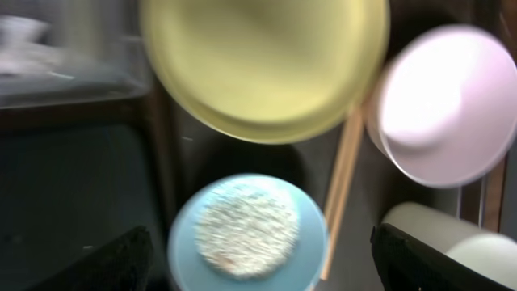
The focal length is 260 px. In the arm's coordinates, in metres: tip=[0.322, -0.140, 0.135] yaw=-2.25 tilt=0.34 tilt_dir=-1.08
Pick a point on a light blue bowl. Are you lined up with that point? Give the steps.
Light blue bowl: at (296, 275)
Where the gripper would land: (237, 160)
Offset right in the picture ≈ 0.051 m
Offset up in the picture ≈ -0.100 m
Picture right, in the arm's axes = (cos(yaw), sin(yaw)) = (cos(-2.25), sin(-2.25)) = (-0.628, -0.778)
Picture up, in the arm's axes = (-sin(yaw), cos(yaw)) = (0.778, -0.628)
Move = offset right · picture right + offset up · picture up = 0.051 · (-0.628, -0.778) + (-0.100) · (0.778, -0.628) = (-0.110, 0.023) m
New position = tip + move = (0.322, -0.140) + (-0.110, 0.023) = (0.212, -0.117) m
Length of the move = √((-0.110)² + 0.023²) = 0.112 m
Lined up (within 0.02 m)? 0.112 ≥ 0.02, so no
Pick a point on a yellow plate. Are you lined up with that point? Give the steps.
Yellow plate: at (266, 63)
Where the gripper would land: (237, 160)
Offset right in the picture ≈ 0.025 m
Offset up in the picture ≈ 0.084 m
Picture right, in the arm's axes = (cos(yaw), sin(yaw)) = (cos(-2.25), sin(-2.25)) = (-0.628, -0.778)
Picture up, in the arm's axes = (-sin(yaw), cos(yaw)) = (0.778, -0.628)
Move = offset right · picture right + offset up · picture up = 0.025 · (-0.628, -0.778) + 0.084 · (0.778, -0.628) = (0.050, -0.072) m
New position = tip + move = (0.322, -0.140) + (0.050, -0.072) = (0.372, -0.212) m
Length of the move = √(0.050² + (-0.072)²) = 0.088 m
Lined up (within 0.02 m)? 0.088 ≥ 0.02, so no
